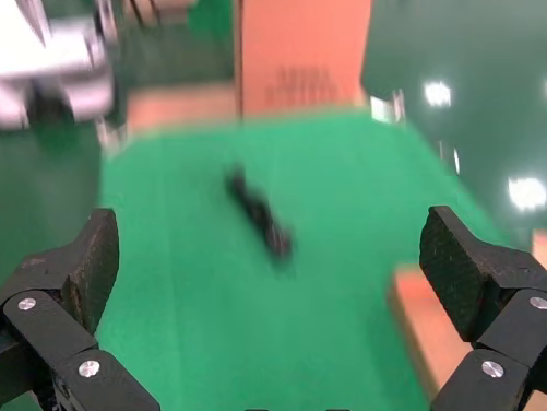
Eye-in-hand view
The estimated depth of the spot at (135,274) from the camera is 64.6 cm.
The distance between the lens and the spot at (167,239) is 69.7 cm.
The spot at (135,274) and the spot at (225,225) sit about 15.3 cm from each other.
